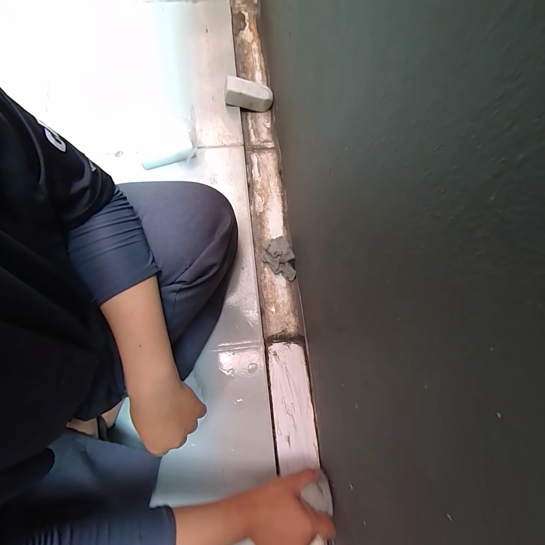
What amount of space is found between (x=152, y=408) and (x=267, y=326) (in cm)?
23.0

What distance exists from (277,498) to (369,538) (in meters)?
0.12

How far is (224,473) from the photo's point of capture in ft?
1.28

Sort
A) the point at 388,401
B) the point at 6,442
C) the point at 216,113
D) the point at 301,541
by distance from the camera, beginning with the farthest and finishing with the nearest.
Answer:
the point at 216,113
the point at 388,401
the point at 301,541
the point at 6,442

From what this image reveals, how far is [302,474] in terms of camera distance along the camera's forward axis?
370 mm

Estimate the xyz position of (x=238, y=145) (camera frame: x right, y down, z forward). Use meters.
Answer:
(-0.068, -0.256, 0.517)

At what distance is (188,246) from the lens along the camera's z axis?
32.8 centimetres

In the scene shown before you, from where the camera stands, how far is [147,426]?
0.928 feet

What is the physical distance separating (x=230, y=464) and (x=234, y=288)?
10.88 inches

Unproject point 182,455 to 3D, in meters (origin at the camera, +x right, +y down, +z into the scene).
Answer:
(-0.139, 0.281, 0.393)

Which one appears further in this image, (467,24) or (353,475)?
(353,475)

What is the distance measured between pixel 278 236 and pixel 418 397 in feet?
1.16

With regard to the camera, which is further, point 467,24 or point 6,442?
point 467,24

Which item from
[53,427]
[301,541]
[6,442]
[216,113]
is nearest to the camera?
[6,442]

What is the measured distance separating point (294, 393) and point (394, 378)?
0.550ft

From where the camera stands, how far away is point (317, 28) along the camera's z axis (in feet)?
1.18

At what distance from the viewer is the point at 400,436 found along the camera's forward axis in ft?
1.27

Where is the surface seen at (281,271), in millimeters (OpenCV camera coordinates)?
(17, -2, 478)

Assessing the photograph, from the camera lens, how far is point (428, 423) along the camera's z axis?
385 mm

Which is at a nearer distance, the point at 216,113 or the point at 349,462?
the point at 349,462

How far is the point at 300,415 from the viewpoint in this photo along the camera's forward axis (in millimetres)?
436

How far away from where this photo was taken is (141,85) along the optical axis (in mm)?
704

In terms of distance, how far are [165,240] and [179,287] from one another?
6.3cm
